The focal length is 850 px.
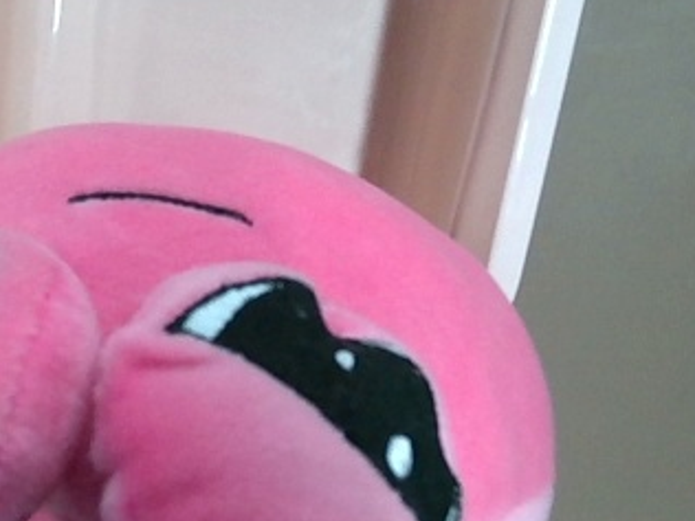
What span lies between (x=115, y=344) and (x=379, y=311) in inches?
1.90

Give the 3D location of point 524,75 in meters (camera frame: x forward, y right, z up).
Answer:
(0.274, 0.053, 0.056)

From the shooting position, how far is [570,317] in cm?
44.6

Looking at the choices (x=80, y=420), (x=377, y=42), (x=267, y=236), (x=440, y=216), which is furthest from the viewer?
(x=377, y=42)

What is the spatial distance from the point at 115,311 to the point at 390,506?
0.153 ft

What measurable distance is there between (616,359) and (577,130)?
0.385ft

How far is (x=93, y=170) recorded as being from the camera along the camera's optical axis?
14.0 cm

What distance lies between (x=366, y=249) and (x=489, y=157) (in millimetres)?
163

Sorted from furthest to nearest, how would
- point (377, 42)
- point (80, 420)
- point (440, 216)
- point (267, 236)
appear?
point (377, 42) → point (440, 216) → point (267, 236) → point (80, 420)

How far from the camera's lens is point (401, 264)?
142 millimetres

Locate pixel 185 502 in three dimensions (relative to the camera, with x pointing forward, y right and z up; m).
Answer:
(0.091, -0.018, -0.027)

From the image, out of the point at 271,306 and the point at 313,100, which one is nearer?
the point at 271,306

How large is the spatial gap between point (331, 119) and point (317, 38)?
3.8 cm

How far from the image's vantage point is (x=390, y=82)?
0.415 m

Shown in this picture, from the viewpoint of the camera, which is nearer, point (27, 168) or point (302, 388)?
point (302, 388)

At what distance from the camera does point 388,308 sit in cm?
13.6

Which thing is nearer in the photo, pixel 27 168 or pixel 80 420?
pixel 80 420

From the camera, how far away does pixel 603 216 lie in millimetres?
438

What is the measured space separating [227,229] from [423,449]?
0.049 metres

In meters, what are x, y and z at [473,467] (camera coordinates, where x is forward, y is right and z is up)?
(0.137, 0.019, -0.033)

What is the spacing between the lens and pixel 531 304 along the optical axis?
44.3 cm

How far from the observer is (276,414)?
0.312ft

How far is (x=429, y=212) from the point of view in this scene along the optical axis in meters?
0.362
